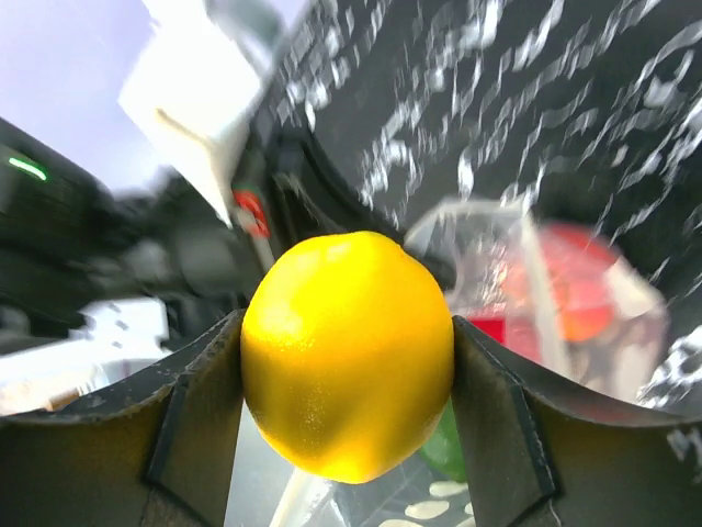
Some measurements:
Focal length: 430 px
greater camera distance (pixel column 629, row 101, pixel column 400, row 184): pixel column 400, row 184
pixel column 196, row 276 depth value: 19.8 centimetres
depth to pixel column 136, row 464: 6.5 centimetres
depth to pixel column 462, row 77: 39.7 centimetres
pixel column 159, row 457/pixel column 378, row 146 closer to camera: pixel column 159, row 457
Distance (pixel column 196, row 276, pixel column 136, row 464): 14.1 centimetres
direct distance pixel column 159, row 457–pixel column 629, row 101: 37.3 centimetres
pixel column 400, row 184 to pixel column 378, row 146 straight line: 5.2 centimetres
